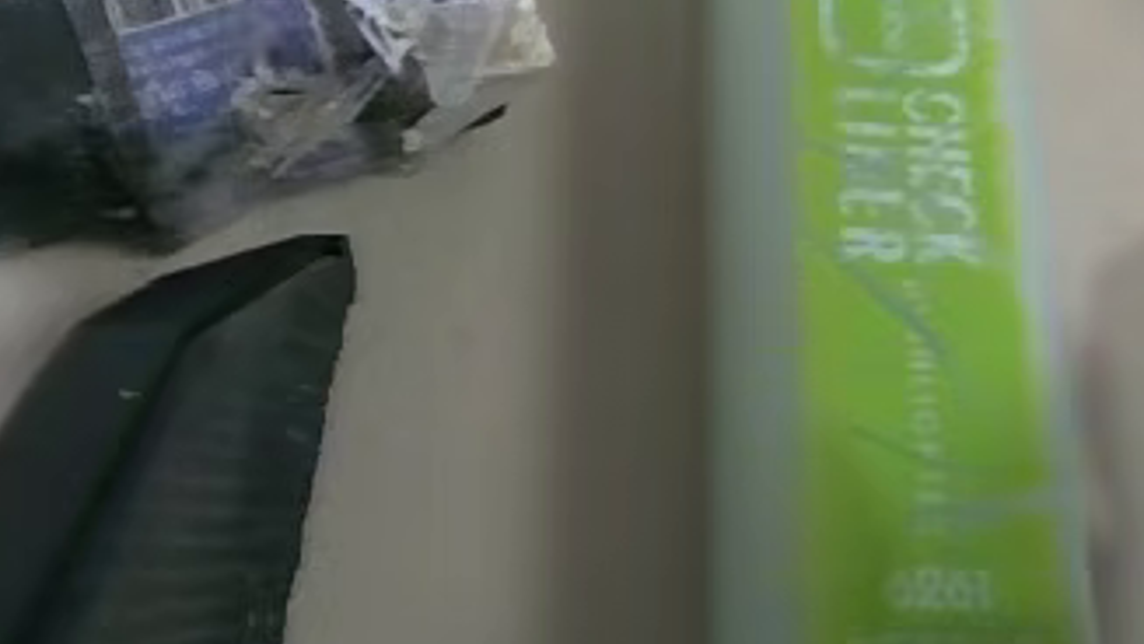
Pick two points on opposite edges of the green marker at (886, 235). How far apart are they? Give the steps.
Physical span ≈ 2.2 cm
Edge pixels: (714, 237), (1032, 235)
Span in pixels = √((1032 - 714)² + (237 - 235)²) = 318 px
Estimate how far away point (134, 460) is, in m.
0.065
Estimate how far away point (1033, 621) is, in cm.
8.5
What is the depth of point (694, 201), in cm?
11.2
